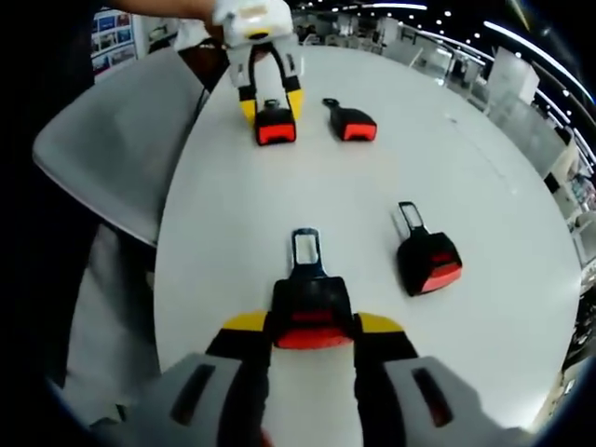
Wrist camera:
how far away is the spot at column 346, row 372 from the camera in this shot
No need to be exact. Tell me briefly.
Somewhere near 106mm.

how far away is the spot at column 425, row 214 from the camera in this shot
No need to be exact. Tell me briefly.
Somewhere near 178mm.

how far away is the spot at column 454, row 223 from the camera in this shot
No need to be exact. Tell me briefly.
Somewhere near 174mm.

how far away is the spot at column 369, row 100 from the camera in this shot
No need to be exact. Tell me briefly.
Somewhere near 341mm.

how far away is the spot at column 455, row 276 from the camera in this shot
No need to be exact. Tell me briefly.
Somewhere near 124mm.

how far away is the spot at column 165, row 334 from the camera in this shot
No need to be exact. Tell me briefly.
Somewhere near 111mm.

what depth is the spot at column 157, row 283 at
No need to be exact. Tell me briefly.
Looks like 133mm.

